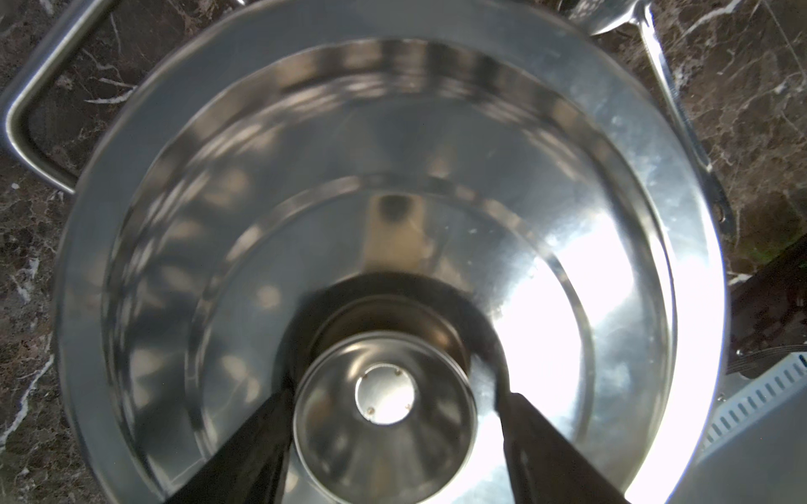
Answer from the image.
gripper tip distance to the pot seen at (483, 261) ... 6 centimetres
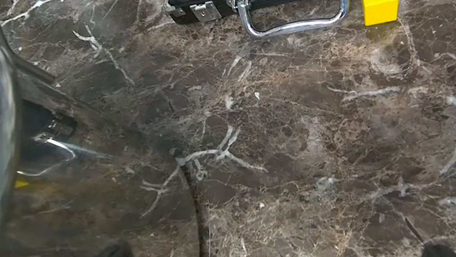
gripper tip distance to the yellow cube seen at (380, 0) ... 22 centimetres
